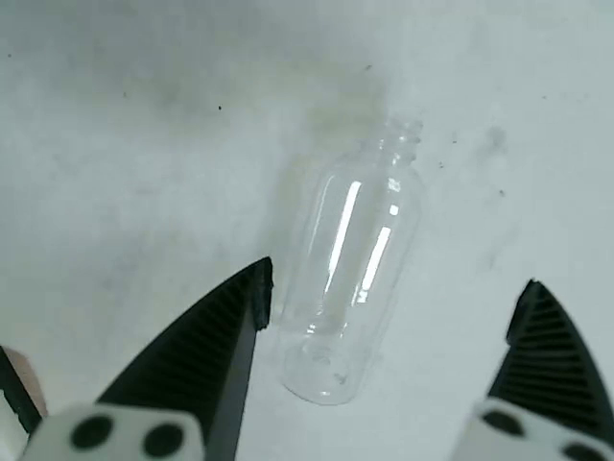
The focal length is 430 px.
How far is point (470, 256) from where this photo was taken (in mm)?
185

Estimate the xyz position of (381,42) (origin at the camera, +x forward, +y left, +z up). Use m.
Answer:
(0.149, -0.022, 0.064)

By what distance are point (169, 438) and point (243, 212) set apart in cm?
10.6

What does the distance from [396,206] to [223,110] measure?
7.6 cm

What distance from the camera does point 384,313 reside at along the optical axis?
0.634 ft

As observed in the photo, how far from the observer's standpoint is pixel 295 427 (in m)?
0.21

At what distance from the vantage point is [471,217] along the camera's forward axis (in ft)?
0.58

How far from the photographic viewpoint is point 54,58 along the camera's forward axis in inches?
5.61

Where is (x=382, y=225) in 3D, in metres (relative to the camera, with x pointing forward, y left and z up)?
(0.176, -0.027, 0.002)

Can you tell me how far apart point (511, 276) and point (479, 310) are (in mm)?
21

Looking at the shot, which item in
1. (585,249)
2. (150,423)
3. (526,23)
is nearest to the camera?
(150,423)

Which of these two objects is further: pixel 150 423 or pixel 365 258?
pixel 365 258

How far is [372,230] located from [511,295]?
7.3 cm

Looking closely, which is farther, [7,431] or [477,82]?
[7,431]

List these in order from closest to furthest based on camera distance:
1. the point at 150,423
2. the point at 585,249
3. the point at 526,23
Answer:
the point at 150,423, the point at 526,23, the point at 585,249

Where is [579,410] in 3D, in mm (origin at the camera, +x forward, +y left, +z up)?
(79, -48, -33)

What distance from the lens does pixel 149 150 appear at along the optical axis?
156 millimetres

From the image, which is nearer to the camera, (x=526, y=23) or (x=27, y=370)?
(x=526, y=23)

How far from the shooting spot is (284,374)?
200 mm

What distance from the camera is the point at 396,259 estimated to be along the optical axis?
183mm

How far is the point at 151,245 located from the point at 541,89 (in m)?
0.16

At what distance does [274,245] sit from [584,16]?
139 mm

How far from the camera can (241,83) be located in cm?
15.0
